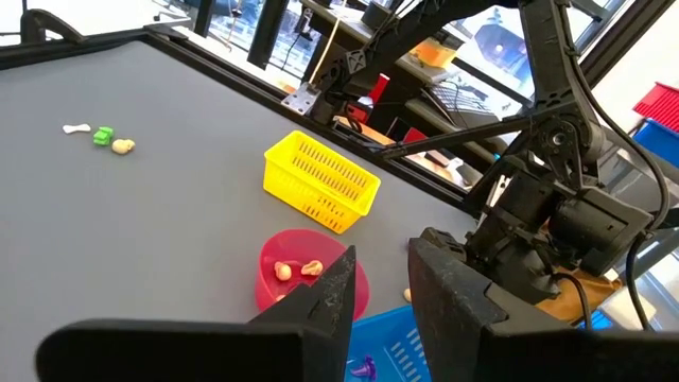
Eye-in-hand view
What is the Euclidean distance between pixel x=222, y=168 and pixel x=506, y=307, in cm?
=> Approx. 45.4 cm
I'm wondering how far pixel x=231, y=244 is from pixel x=529, y=284. In cm, please.
=> Approx. 32.5 cm
Between pixel x=497, y=193 and pixel x=237, y=98, what's the distance, in cm?
=> Approx. 53.2 cm
Give the depth of pixel x=237, y=98 relative to the camera. In cm, please.
=> Approx. 64.1 cm
Where along the depth axis is pixel x=529, y=284, counting from the camera, in cm?
=> Approx. 36.4 cm
